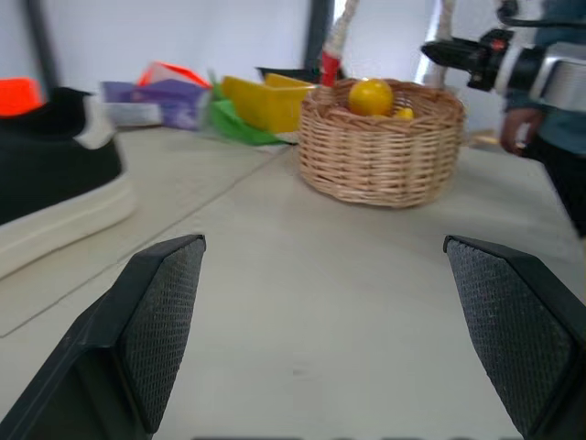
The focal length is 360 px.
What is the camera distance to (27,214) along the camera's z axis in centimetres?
25.8

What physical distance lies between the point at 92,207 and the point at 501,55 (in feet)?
1.395

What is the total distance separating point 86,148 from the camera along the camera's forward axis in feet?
0.928

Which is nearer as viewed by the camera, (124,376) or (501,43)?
(124,376)

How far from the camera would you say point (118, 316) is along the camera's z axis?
0.062 meters

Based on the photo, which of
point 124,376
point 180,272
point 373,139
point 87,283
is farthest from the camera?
point 373,139

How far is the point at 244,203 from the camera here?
0.391 metres

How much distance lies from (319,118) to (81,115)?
0.225m

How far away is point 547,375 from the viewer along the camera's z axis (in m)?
0.062

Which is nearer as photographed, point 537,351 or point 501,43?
point 537,351

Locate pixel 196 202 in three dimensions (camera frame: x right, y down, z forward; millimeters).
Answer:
(-103, -20, 384)

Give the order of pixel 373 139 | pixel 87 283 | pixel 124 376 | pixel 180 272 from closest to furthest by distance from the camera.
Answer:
pixel 124 376, pixel 180 272, pixel 87 283, pixel 373 139

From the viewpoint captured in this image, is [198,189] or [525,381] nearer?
[525,381]

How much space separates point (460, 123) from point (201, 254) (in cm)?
36.4

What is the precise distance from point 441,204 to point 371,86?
0.175 m

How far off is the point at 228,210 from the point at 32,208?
0.169 m

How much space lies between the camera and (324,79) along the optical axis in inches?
18.56

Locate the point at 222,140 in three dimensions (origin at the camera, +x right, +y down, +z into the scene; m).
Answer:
(-0.112, -0.126, 0.566)

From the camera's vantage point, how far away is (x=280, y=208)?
15.23 inches

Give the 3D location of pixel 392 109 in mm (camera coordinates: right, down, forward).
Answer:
(137, -155, 502)

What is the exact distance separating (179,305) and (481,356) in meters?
0.072

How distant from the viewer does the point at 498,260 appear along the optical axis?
0.259 ft

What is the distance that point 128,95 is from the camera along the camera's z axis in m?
0.614
